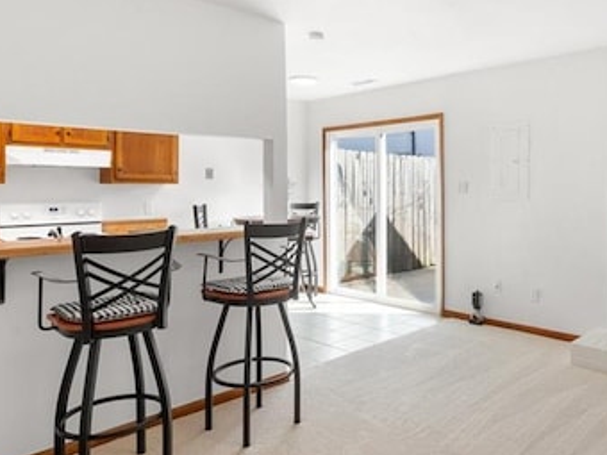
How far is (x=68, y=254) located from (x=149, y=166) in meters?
2.88

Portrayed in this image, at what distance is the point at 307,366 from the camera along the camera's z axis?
4.17 metres

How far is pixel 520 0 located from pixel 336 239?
169 inches

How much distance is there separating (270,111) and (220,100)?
358 millimetres

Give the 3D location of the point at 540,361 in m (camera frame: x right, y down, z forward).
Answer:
(1.80, 1.02, 3.93)

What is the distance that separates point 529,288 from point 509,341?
547 millimetres

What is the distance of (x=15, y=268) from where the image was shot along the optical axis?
9.56ft

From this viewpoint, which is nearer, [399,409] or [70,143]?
[399,409]

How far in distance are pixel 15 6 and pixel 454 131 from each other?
12.2 feet

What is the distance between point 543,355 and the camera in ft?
13.3

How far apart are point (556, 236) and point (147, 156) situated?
3.99 meters

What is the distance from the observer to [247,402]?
2.88 m

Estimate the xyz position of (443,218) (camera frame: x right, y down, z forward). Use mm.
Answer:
(1458, -93, 5423)

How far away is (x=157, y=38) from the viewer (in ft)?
10.6

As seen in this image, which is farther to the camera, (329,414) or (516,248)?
(516,248)

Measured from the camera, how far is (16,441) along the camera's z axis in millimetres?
2936

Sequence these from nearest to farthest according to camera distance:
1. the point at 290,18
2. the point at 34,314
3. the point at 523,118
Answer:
1. the point at 34,314
2. the point at 290,18
3. the point at 523,118

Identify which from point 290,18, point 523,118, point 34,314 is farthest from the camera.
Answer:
point 523,118

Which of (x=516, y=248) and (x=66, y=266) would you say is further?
(x=516, y=248)

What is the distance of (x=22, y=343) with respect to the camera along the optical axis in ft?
9.63

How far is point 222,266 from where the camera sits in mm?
3622

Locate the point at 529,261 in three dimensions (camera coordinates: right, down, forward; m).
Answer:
(2.05, 0.31, 4.65)

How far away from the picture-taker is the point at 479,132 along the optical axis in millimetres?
4976
